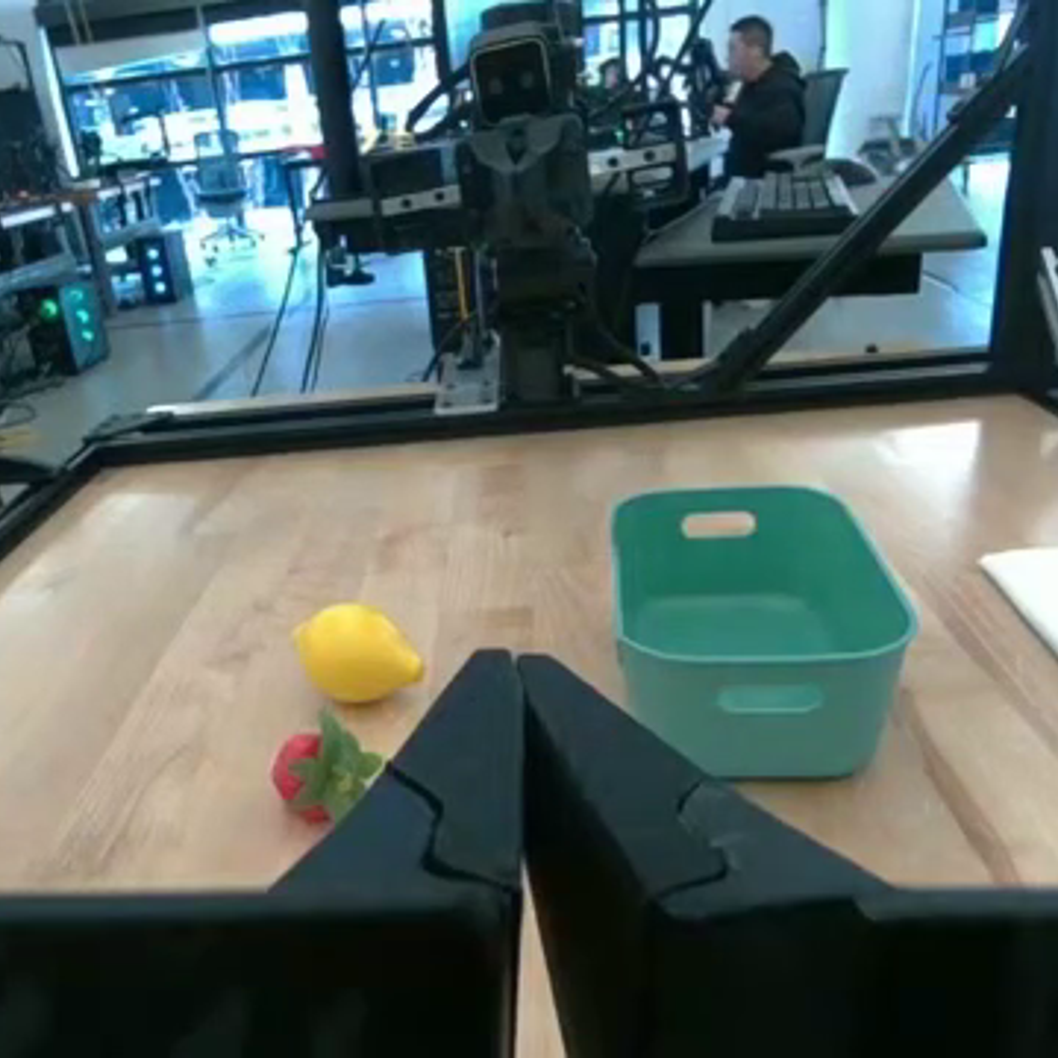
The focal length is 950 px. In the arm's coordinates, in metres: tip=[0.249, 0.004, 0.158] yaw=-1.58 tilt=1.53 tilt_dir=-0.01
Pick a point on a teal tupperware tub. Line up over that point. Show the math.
Teal tupperware tub: pixel (765, 612)
Spot straight below the gripper: below the image
Gap right in the image ≈ 0.129 m
Gap up in the image ≈ 0.308 m
Image right, in the arm's axes = (cos(yaw), sin(yaw)) = (cos(-1.58), sin(-1.58)) = (-0.009, -1.000)
Image up, in the arm's axes = (-sin(yaw), cos(yaw)) = (1.000, -0.009)
Move = gap right · image right + gap up · image up = 0.129 · (-0.009, -1.000) + 0.308 · (1.000, -0.009) = (0.307, -0.132) m
Target = tip + move = (0.249, 0.004) + (0.307, -0.132) = (0.556, -0.128) m
Length of the move = √(0.307² + (-0.132)²) = 0.334 m
Already lined up (within 0.02 m)? 0.334 ≥ 0.02, so no
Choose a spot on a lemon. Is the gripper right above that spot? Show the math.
Lemon: pixel (360, 662)
Spot straight below the gripper: below the image
Gap right in the image ≈ -0.058 m
Gap up in the image ≈ 0.264 m
Image right, in the arm's axes = (cos(yaw), sin(yaw)) = (cos(-1.58), sin(-1.58)) = (-0.009, -1.000)
Image up, in the arm's axes = (-sin(yaw), cos(yaw)) = (1.000, -0.009)
Move = gap right · image right + gap up · image up = -0.058 · (-0.009, -1.000) + 0.264 · (1.000, -0.009) = (0.265, 0.056) m
Target = tip + move = (0.249, 0.004) + (0.265, 0.056) = (0.514, 0.060) m
Length of the move = √(0.265² + 0.056²) = 0.271 m
Lined up (within 0.02 m)? 0.271 ≥ 0.02, so no
